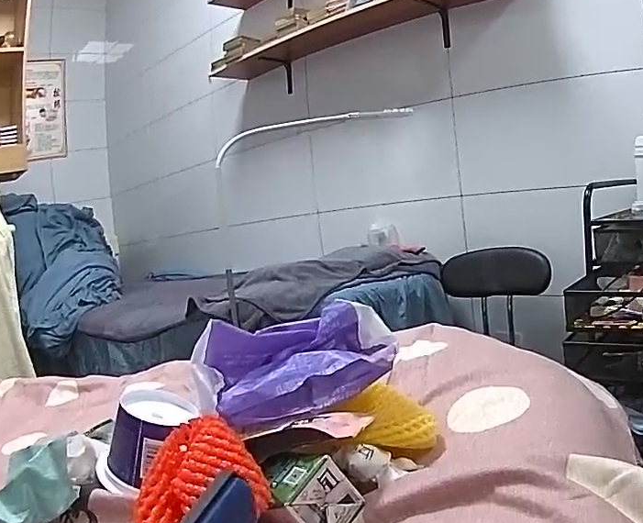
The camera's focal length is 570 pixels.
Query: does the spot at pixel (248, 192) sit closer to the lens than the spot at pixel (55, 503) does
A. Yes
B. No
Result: B
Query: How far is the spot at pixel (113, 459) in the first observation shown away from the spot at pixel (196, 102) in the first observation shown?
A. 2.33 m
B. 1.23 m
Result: A
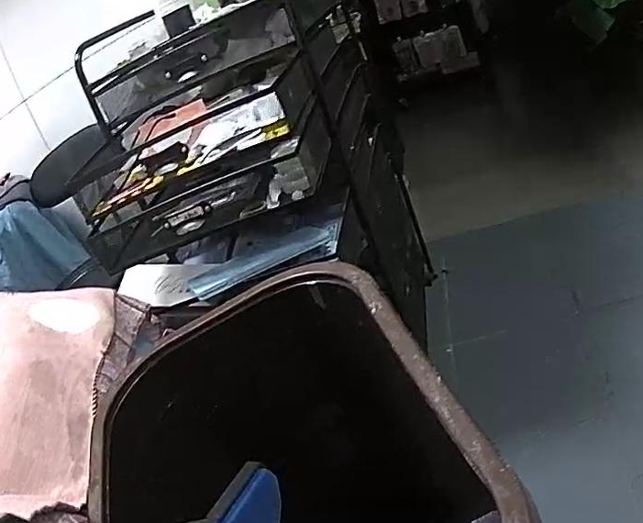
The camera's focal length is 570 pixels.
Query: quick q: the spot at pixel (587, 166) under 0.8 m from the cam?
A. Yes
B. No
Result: B
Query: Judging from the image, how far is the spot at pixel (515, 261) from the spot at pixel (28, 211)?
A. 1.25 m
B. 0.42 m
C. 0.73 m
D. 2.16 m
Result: A
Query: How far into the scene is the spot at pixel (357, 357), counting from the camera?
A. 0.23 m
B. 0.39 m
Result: B
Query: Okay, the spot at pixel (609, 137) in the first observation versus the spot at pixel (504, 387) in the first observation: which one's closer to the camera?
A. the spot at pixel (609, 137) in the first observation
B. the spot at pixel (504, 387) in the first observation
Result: B
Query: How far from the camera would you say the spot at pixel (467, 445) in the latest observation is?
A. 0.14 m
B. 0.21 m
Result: B
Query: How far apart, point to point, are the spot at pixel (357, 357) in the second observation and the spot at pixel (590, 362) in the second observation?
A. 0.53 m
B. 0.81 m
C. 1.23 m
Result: B
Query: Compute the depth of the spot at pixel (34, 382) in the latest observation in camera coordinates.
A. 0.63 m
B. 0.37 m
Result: B
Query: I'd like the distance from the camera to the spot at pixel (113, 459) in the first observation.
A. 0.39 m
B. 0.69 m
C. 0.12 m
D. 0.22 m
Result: A
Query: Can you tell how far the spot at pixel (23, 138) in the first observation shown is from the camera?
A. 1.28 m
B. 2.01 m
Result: B
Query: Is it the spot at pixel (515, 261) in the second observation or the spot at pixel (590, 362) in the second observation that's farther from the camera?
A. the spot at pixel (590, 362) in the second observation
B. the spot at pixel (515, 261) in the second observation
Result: B
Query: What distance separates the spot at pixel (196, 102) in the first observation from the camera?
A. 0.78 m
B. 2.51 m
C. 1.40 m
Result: B
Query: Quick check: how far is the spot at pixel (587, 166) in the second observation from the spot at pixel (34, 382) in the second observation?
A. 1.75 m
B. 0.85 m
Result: A
